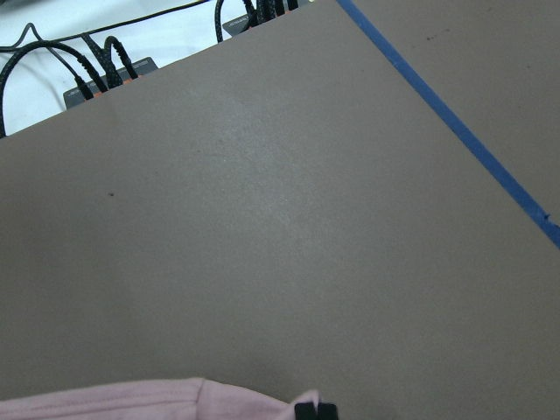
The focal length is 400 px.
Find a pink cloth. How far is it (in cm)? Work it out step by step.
Pixel: (131, 402)
Edges: (8, 399), (321, 399)
Apparent size = 321 - 8 = 313 px
Physical size ≈ 15.7 cm
Depth = focal length · physical size / apparent size = 400 · 15.7 / 313 = 20.1 cm
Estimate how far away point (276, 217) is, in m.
0.24
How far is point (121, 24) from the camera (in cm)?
45.0
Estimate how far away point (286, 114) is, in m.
0.28
